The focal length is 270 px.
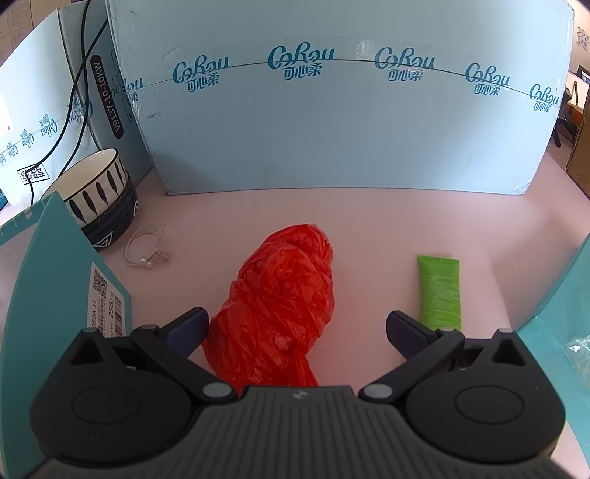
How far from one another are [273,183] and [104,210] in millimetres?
177

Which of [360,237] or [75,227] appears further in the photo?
[360,237]

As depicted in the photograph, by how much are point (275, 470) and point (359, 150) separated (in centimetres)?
25.9

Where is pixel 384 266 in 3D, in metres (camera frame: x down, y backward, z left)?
(0.018, -0.216, -0.071)

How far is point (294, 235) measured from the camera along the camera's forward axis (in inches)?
6.05

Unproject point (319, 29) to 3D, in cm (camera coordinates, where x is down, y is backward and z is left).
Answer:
(-16.8, -16.5, -1.7)

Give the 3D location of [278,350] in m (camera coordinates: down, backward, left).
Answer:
(0.046, -0.114, 0.008)

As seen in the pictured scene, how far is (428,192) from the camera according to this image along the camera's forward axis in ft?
0.91

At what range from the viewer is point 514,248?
217 millimetres

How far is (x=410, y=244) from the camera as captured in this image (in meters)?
0.23

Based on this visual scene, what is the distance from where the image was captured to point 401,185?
28.0 cm

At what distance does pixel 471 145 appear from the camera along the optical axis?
23.0 centimetres

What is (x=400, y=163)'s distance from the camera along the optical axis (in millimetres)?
257

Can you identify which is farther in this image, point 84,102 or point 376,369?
point 84,102

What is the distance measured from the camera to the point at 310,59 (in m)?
0.18

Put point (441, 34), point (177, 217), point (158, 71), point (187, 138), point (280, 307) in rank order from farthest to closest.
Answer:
point (177, 217) → point (187, 138) → point (158, 71) → point (441, 34) → point (280, 307)

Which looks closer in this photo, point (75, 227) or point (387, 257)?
point (75, 227)

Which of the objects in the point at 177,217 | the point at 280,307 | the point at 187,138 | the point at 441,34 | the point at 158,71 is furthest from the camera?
the point at 177,217

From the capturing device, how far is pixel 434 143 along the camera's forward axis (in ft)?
0.77

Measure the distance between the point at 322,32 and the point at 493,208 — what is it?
0.26m

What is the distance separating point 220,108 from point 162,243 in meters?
0.14

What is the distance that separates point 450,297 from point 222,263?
18.6 cm

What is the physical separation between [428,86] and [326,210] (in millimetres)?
154
